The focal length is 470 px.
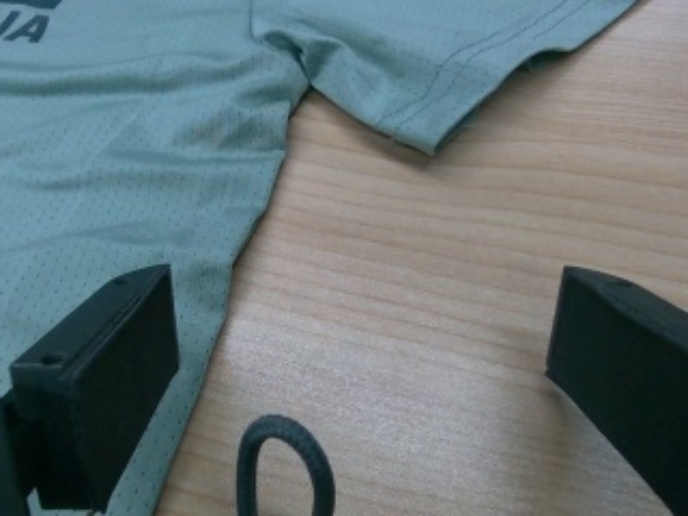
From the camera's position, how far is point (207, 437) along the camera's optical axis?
101 mm

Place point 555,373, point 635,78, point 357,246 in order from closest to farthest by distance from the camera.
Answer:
point 555,373 → point 357,246 → point 635,78

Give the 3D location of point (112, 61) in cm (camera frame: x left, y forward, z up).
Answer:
(8.4, 16.5, 7.2)

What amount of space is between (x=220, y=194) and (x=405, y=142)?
57 mm

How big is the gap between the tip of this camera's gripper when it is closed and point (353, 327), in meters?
0.009

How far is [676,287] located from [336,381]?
87mm

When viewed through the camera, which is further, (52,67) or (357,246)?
(52,67)

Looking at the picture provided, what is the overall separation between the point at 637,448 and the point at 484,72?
0.10m

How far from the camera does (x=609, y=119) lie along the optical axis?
0.484 feet

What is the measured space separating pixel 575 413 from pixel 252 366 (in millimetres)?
72

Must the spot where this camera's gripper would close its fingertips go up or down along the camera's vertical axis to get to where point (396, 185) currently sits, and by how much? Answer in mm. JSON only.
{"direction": "up", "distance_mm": 29}

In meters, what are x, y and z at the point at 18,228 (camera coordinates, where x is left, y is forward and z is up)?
(0.093, 0.128, 0.008)

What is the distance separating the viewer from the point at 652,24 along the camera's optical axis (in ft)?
0.56

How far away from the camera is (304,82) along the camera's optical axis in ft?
0.48

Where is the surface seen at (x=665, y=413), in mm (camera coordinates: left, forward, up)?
(-45, 68, -22)

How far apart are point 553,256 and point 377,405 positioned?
60 millimetres

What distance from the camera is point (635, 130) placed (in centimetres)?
14.5

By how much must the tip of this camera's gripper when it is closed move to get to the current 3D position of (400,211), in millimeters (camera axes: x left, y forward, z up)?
(-12, 18, 21)

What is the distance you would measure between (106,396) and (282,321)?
5.3 cm

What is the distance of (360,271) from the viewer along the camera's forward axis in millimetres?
121

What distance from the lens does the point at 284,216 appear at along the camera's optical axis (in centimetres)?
13.0

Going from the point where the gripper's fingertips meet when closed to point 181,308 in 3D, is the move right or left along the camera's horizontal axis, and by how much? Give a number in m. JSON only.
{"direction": "left", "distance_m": 0.044}

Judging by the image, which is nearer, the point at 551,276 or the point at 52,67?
the point at 551,276

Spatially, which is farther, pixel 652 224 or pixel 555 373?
pixel 652 224

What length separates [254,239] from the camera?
0.13 m

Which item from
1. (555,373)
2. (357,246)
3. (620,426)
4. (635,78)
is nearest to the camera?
(620,426)

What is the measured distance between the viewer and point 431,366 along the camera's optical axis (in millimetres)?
109
